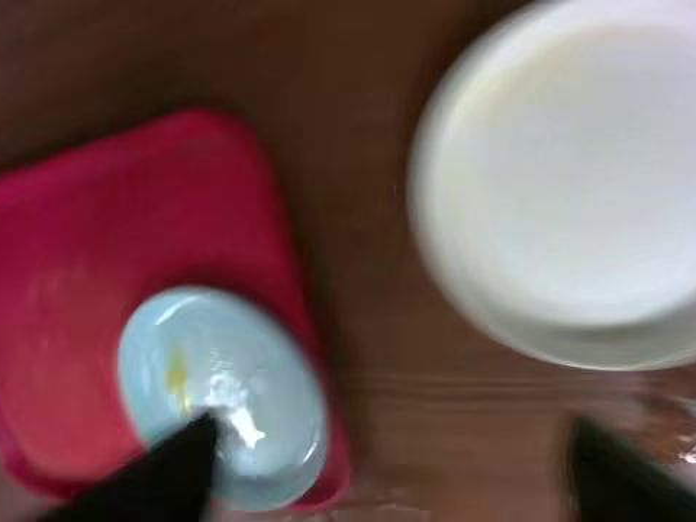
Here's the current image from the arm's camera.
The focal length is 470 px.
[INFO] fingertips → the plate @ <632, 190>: 20.6cm
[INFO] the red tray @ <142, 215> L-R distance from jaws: left 19.2cm
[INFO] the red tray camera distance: 35.8cm
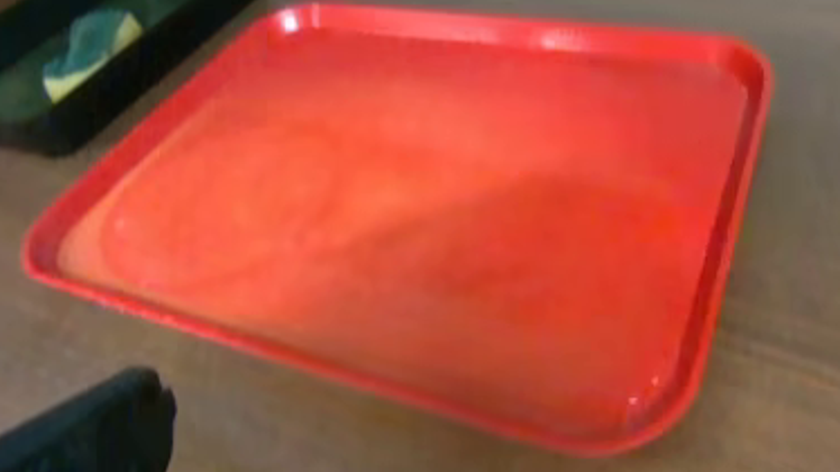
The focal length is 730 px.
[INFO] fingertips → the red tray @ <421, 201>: 34.7cm
